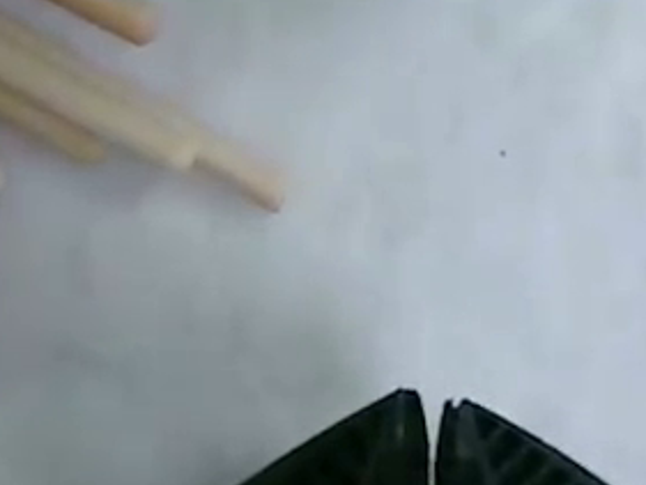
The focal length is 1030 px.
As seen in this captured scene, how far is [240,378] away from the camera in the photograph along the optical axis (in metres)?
0.17

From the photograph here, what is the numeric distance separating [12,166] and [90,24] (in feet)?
0.08

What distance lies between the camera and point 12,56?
0.536ft

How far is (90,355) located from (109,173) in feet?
0.09

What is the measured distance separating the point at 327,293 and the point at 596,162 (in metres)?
0.05

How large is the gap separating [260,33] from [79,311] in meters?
0.05

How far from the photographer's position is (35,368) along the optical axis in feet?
0.54

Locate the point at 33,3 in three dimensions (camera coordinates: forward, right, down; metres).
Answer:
(0.172, -0.044, -0.036)

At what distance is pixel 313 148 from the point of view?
0.577 feet

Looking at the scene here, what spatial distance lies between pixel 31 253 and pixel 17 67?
2.8cm

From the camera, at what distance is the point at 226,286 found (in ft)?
0.56

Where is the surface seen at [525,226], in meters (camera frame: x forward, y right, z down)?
(0.178, 0.035, -0.003)

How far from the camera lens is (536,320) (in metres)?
0.18

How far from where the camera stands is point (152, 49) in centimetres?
17.4

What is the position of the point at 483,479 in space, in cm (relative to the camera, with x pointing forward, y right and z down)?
(11.4, 1.8, 2.7)

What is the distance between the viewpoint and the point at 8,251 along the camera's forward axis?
0.551 feet

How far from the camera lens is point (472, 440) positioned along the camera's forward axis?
123 millimetres
